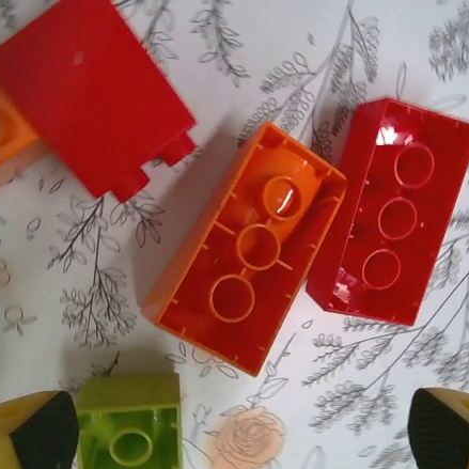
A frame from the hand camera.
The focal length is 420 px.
If the image were rotated 180 degrees, which side of the lime green brick located at <129, 450> would the upturned red brick located at <393, 209> be on, left or right?
(a) right
(b) left
Answer: (b) left
Suppose the upturned orange brick located at <247, 249> is rotated so it points at the red block located at <93, 90>. Does it then point left or right in the camera's view?
(a) right
(b) left
Answer: (b) left
Of the upturned red brick located at <393, 209> or the red block located at <93, 90>, which one would someone be wrong to call the one on the right in this photo?
(a) the upturned red brick
(b) the red block
Answer: (b) the red block
Would the lime green brick located at <129, 450> be cut away before the middle if you cropped the photo bit by bit from its right side?
(a) no
(b) yes
Answer: (a) no
